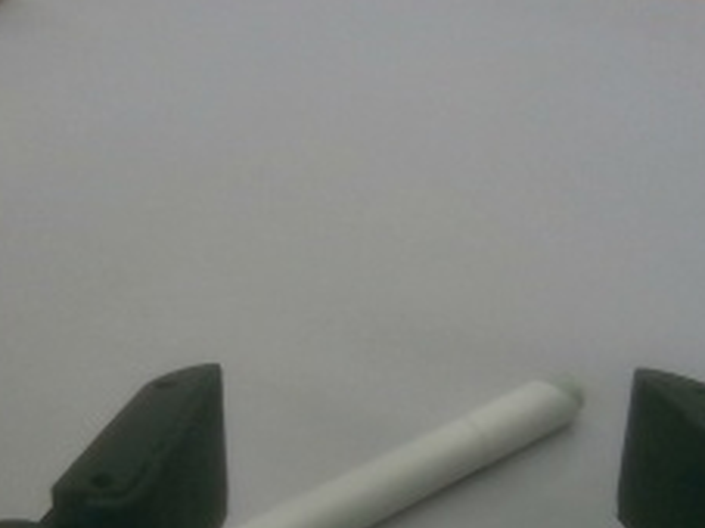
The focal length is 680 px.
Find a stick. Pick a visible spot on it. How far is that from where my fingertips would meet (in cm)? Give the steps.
Where the fingertips would meet: pixel (415, 403), depth ≈ 11.2 cm
Stick: pixel (389, 476), depth ≈ 15.5 cm
Ahead = object depth - fingertip depth = 15.5 - 11.2 = 4.3 cm
Right of the fingertips ≈ -0.3 cm
Down from the fingertips ≈ 1.9 cm
Straight-line distance = sqrt(ahead^2 + right^2 + down^2) = sqrt(4.3^2 + (-0.3)^2 + 1.9^2) = 4.7 cm
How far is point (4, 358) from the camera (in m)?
0.194
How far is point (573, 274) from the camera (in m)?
0.198
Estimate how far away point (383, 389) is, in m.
0.177
